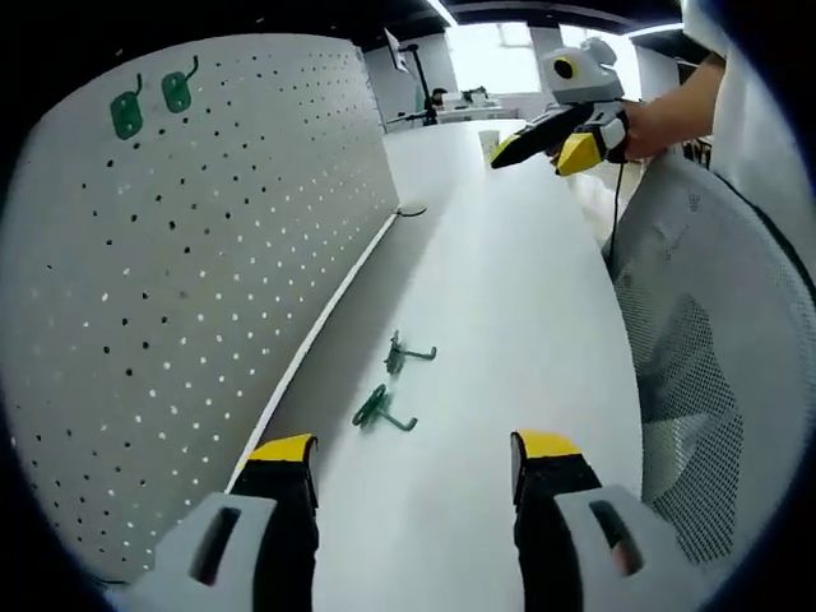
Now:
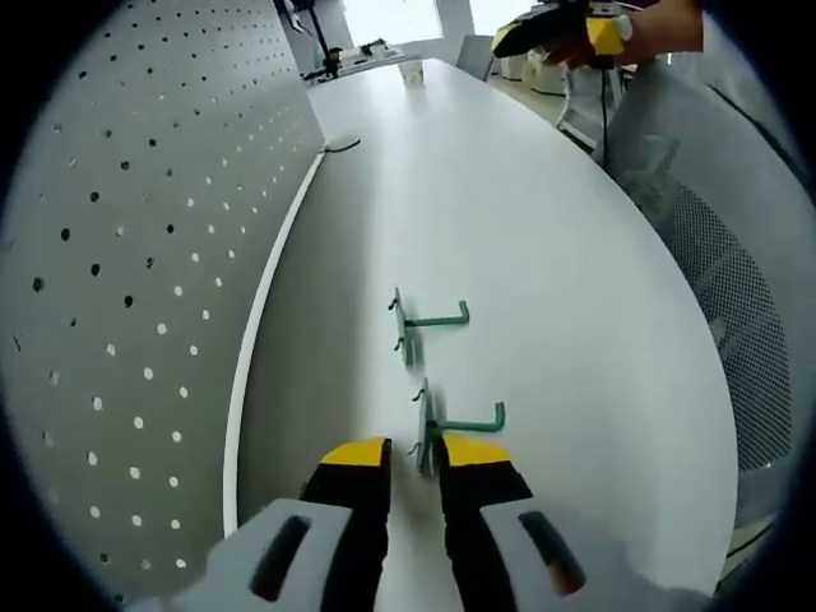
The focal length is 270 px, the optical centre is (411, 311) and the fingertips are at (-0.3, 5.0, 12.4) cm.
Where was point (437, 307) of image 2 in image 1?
[421, 347]
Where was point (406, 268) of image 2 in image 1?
[416, 315]
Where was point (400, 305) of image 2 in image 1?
[397, 340]
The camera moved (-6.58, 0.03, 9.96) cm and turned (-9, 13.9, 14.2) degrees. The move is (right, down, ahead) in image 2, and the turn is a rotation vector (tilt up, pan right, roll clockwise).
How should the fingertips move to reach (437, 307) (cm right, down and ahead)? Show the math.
Match in image 1: (421, 347)
Lens distortion: small
Corrected for the turn = (421, 347) rotated by (9, -13.9, -14.2) degrees = (359, 309)
Disparity in x = 359 − 437 = -78 px
Pixels from centre = 359 − 411 = -52 px
Depth = (focal length × move right − pixels from centre × move ahead) / disparity = (270 × (-6.58) − (-52) × 9.96) / (-78) = (-1776.6 − (-517.92)) / (-78) = -1258.68 / (-78) = 16.1 cm
Right of the camera = (x − centre x) × depth / focal length = (437 − 411) × 16.1 / 270 = 1.6 cm
Down from the camera = (y − centre y) × depth / focal length = (307 − 311) × 16.1 / 270 = -0.2 cm
From the fingertips = (right, down, depth) − fingertips = (1.6, -0.2, 16.1) − (-0.3, 5.0, 12.4) = (1.9, -5.2, 3.7) cm
Between the fingers? no
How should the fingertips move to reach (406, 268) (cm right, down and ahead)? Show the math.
Match in image 1: (416, 315)
Lens distortion: small
Corrected for the turn = (416, 315) rotated by (9, -13.9, -14.2) degrees = (345, 279)
Disparity in x = 345 − 406 = -61 px
Pixels from centre = 345 − 411 = -66 px
Depth = (focal length × move right − pixels from centre × move ahead) / disparity = (270 × (-6.58) − (-66) × 9.96) / (-61) = (-1776.6 − (-657.36)) / (-61) = -1119.24 / (-61) = 18.3 cm
Right of the camera = (x − centre x) × depth / focal length = (406 − 411) × 18.3 / 270 = -0.3 cm
Down from the camera = (y − centre y) × depth / focal length = (268 − 311) × 18.3 / 270 = -2.9 cm
From the fingertips = (right, down, depth) − fingertips = (-0.3, -2.9, 18.3) − (-0.3, 5.0, 12.4) = (0.0, -7.9, 5.9) cm
Between the fingers? no
